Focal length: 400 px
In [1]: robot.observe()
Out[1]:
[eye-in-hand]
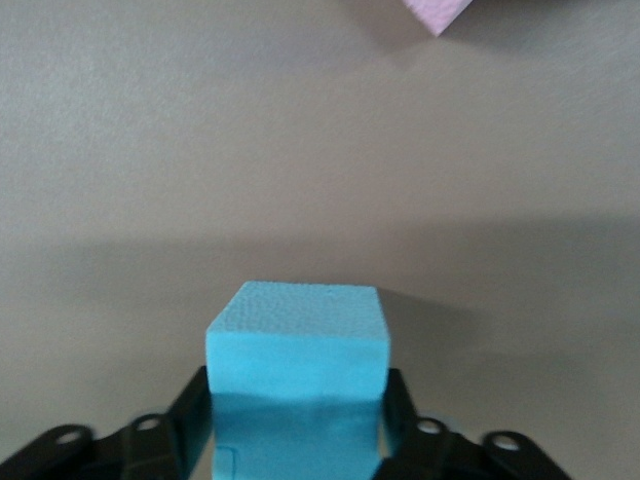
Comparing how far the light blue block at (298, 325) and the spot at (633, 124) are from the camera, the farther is the spot at (633, 124).
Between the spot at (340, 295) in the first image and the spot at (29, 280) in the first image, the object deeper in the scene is the spot at (29, 280) in the first image.
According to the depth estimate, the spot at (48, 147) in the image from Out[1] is 17.7 cm from the camera.
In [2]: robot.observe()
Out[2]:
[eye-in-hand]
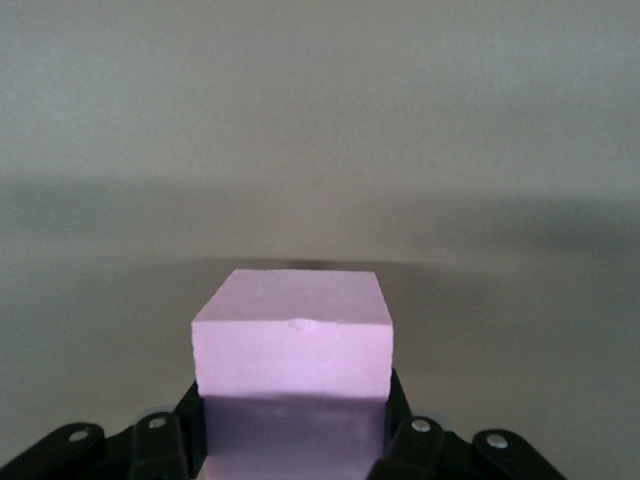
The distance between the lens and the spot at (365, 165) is 21.7 cm.
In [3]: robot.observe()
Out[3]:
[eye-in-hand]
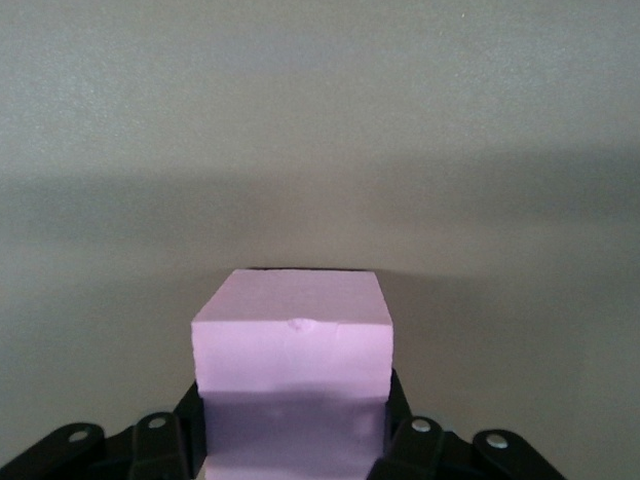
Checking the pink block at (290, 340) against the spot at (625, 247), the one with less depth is the pink block at (290, 340).
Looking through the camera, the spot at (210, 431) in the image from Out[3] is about 12.5 cm away.
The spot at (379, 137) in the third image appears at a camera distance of 16.8 cm.
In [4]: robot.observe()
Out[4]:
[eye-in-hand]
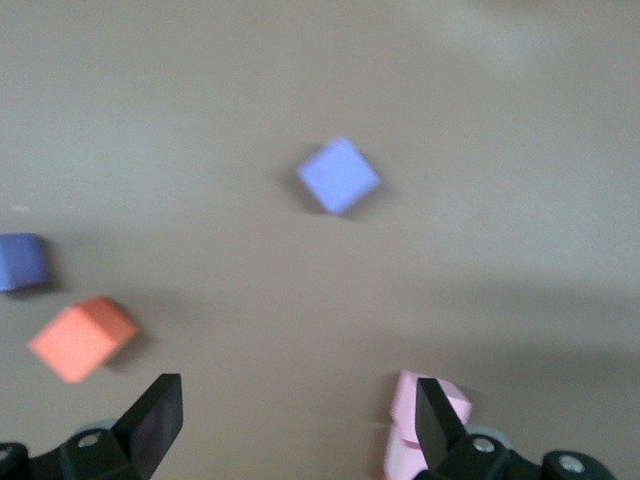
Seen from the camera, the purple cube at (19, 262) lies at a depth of 44.4 cm.
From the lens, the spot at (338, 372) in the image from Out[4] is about 48.8 cm away.
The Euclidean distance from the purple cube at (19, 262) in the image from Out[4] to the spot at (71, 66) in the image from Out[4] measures 23.3 cm.
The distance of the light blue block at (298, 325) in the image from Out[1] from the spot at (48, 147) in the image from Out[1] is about 14.0 cm.
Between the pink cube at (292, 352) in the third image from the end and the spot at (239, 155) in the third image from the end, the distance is 12.9 cm.
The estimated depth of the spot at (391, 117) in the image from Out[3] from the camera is 16.6 cm.
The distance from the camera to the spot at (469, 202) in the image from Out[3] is 17.4 cm.
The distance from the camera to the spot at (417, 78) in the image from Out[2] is 20.8 cm.
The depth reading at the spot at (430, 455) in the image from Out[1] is 9.7 cm.
